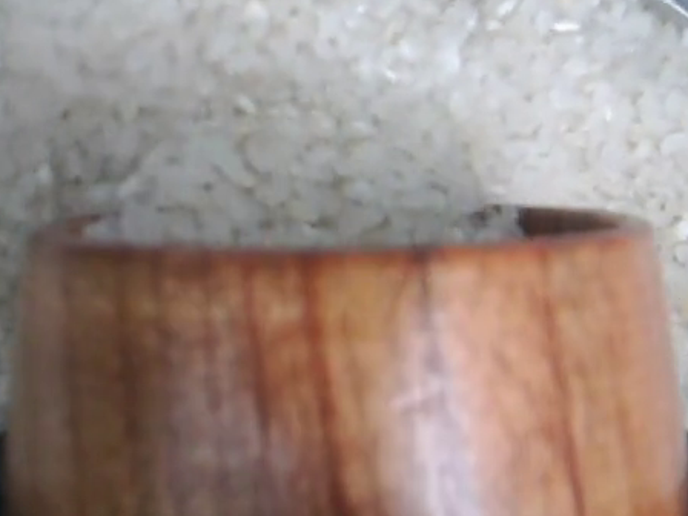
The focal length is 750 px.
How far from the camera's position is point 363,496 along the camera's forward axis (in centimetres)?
6.3

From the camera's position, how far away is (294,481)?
6.3 centimetres

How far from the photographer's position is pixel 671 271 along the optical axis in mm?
123

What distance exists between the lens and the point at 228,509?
0.063 metres

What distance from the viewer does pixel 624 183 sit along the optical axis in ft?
0.412
